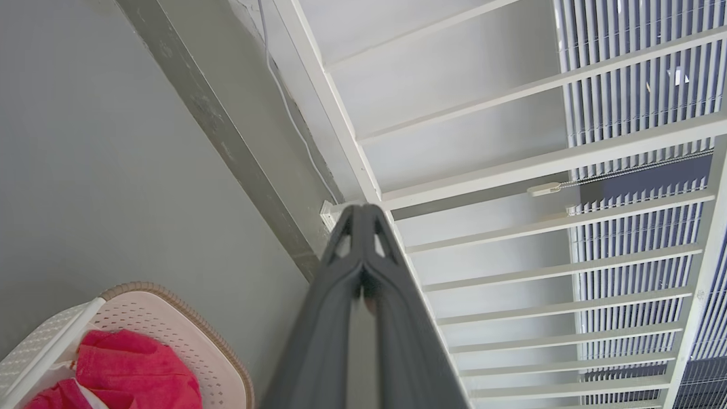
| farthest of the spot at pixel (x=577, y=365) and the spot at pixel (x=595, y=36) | the spot at pixel (x=577, y=365) |
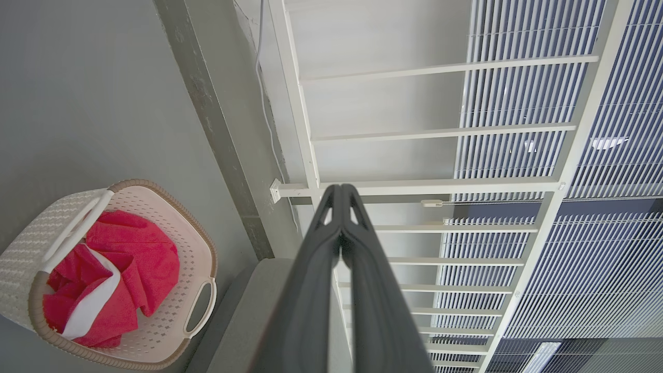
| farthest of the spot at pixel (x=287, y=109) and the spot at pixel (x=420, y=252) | the spot at pixel (x=420, y=252) |
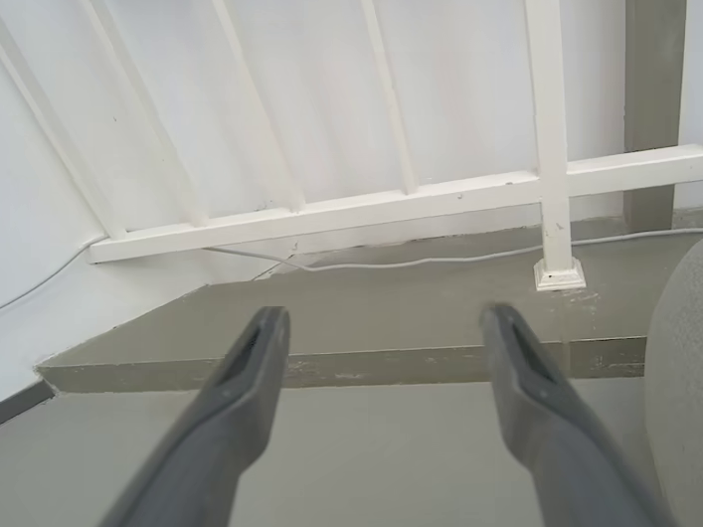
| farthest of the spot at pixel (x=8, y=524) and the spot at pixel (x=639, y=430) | the spot at pixel (x=8, y=524) |
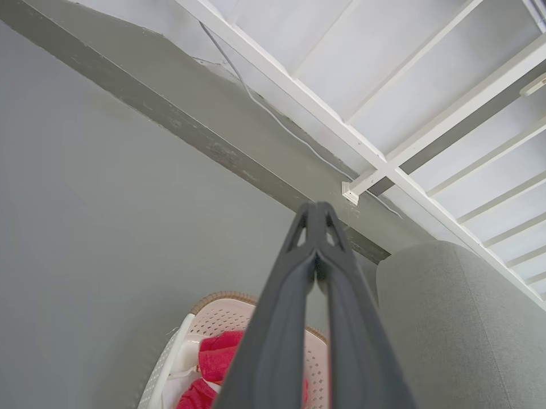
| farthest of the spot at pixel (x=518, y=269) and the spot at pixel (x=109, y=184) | the spot at pixel (x=518, y=269) |
